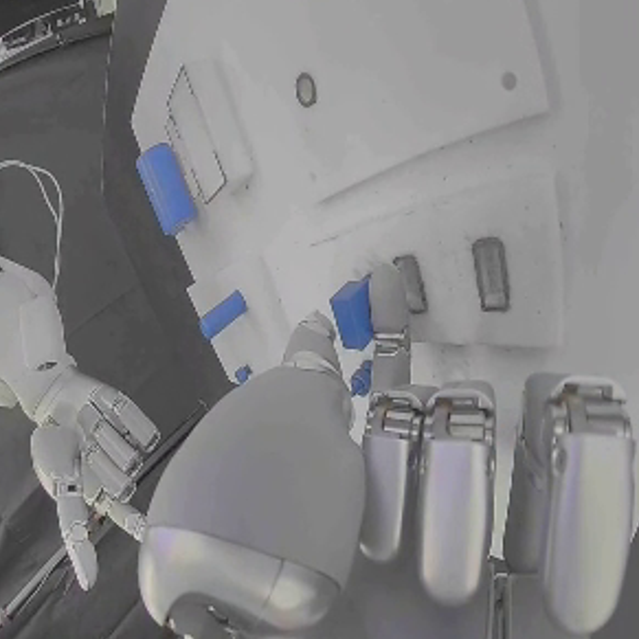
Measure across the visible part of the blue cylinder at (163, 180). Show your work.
Real span ≈ 5.9 cm
Opposite edges: (151, 149), (182, 227)
Span in the image = √((182 - 151)² + (227 - 149)²) = 84 px
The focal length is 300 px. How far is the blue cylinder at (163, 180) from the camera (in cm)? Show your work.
Depth = focal length × real span / span in the image = 300 × 5.9 / 84 = 21.1 cm
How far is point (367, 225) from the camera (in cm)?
12.7
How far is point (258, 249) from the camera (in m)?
0.20
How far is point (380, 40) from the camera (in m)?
0.08
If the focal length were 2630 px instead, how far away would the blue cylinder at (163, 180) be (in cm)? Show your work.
Depth = focal length × real span / span in the image = 2630 × 5.9 / 84 = 184.7 cm
